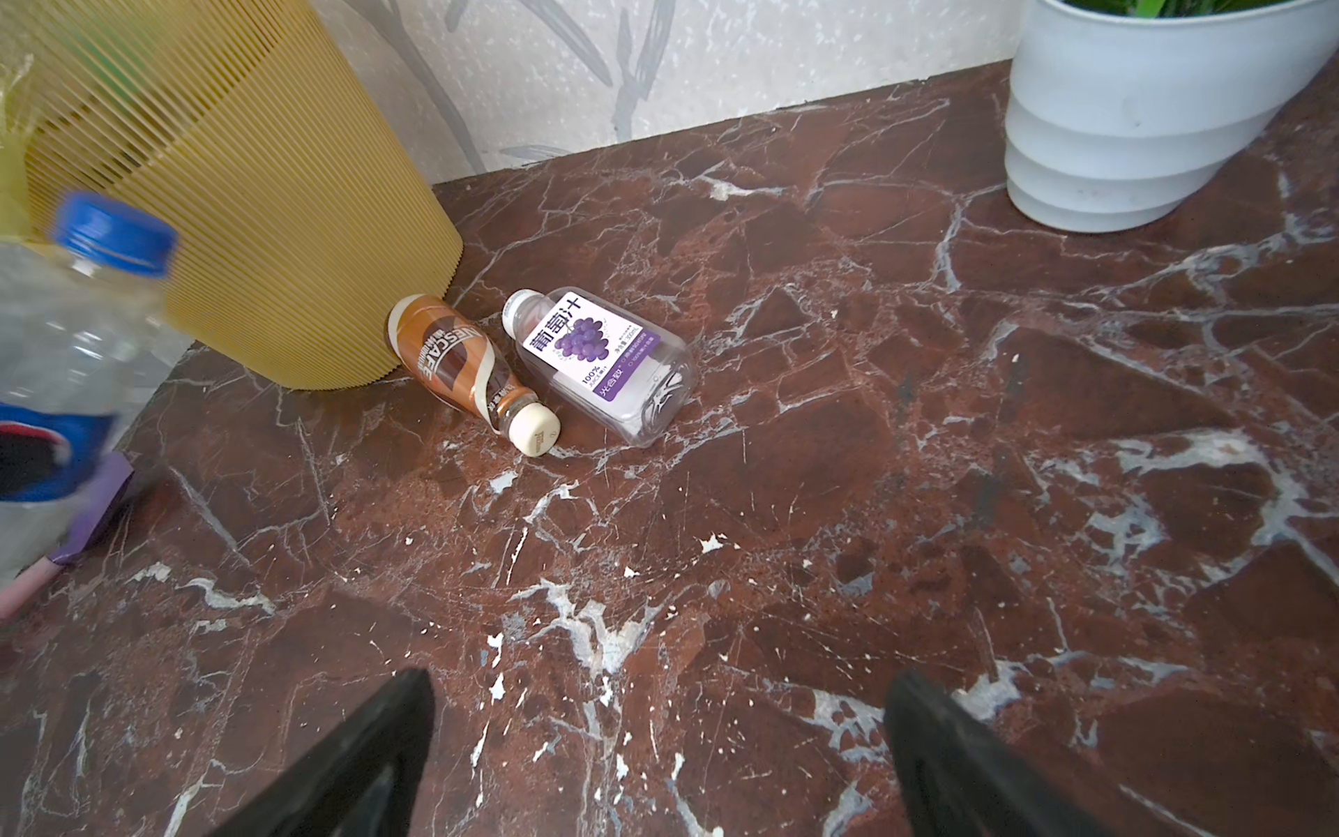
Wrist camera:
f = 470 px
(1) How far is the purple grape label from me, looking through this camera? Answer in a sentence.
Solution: The purple grape label is at a depth of 303 millimeters.
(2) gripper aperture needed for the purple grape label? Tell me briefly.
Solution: Width-wise, the purple grape label comes in at 55 millimeters.
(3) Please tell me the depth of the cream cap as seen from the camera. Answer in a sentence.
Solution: Relative to the camera, the cream cap sits at a depth of 306 millimeters.
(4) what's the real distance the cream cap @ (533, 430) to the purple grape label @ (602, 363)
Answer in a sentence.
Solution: A string stretched from the cream cap to the purple grape label would measure 60 millimeters.
